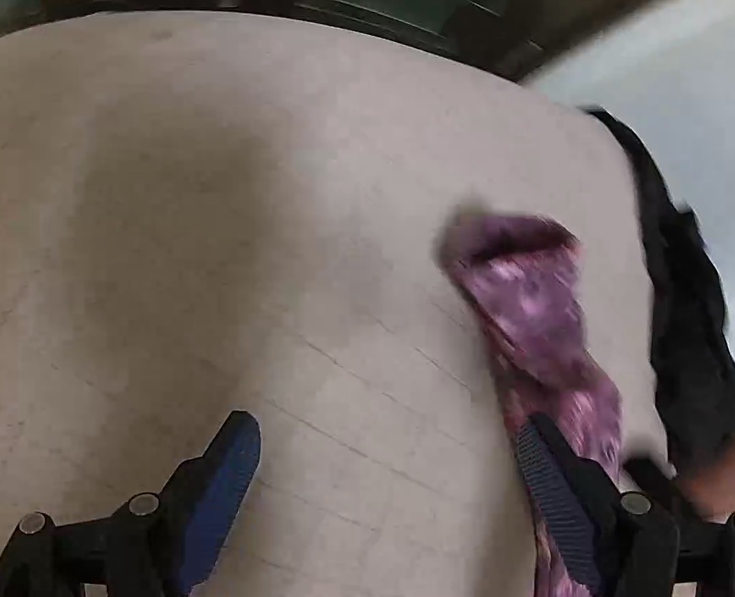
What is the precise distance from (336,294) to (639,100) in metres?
0.793

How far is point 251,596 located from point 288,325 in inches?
5.70

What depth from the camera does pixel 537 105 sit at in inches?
17.76

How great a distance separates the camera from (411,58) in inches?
13.14

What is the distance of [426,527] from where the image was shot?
0.233 m

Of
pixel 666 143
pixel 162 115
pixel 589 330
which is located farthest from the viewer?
pixel 666 143

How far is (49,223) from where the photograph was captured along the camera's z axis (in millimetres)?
160

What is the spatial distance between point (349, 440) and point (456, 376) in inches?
3.55

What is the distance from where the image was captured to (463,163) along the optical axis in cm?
33.3

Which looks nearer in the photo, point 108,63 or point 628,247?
point 108,63

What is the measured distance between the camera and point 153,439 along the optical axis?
0.167m

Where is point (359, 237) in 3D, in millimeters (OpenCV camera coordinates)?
(-5, -37, 257)

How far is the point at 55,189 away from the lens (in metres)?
0.164

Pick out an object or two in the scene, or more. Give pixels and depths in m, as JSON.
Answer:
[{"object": "purple-and-pink patterned garment", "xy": [538, 308], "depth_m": 0.241}, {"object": "beige tabletop", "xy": [151, 199], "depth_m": 0.192}]

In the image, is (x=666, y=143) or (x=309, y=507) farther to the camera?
(x=666, y=143)

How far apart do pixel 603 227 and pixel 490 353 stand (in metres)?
0.291

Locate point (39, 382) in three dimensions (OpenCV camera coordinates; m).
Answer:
(-0.146, 0.037, 0.144)

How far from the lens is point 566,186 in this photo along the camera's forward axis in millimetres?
430
